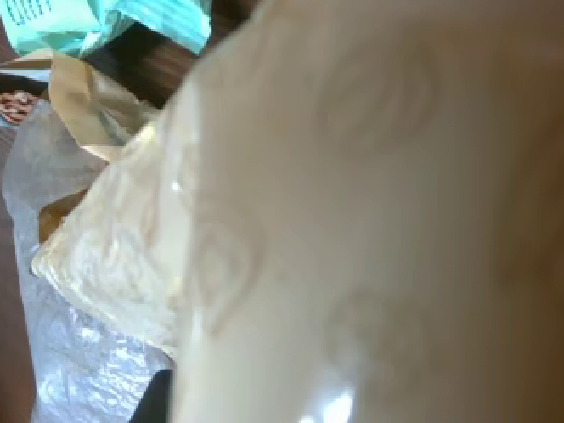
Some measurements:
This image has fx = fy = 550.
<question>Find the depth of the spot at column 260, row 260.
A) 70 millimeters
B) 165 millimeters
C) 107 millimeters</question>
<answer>A</answer>
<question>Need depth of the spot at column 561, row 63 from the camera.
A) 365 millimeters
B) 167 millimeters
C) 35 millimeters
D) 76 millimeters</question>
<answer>D</answer>
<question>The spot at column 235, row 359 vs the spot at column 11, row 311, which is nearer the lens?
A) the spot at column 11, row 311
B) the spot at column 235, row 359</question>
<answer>B</answer>
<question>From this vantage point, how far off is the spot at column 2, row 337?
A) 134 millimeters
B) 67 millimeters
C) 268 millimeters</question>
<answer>C</answer>
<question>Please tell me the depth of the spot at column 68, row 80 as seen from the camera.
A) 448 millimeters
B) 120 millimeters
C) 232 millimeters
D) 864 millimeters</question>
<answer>B</answer>
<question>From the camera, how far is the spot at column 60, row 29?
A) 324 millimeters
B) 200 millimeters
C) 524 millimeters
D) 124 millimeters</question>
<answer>D</answer>
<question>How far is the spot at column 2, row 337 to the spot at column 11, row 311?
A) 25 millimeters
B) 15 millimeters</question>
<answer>A</answer>
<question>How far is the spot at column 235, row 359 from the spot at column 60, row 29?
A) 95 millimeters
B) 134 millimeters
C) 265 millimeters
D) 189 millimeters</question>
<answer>A</answer>
